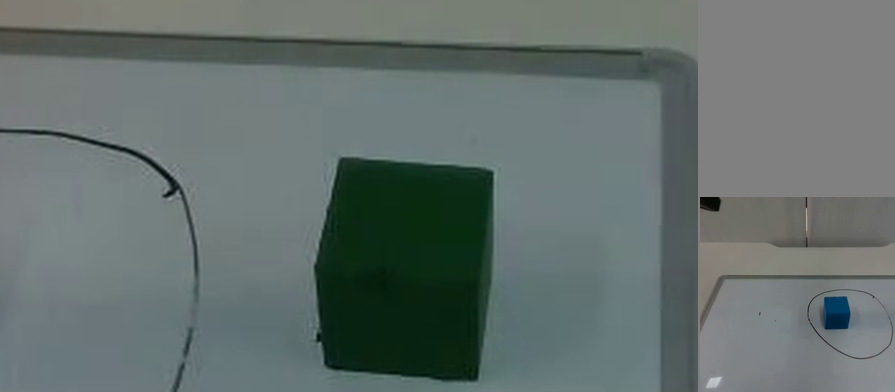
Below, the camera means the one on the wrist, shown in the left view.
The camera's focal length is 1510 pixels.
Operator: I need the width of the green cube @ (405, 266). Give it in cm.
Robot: approx. 5.1 cm
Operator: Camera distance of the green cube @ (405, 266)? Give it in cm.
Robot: approx. 44.9 cm
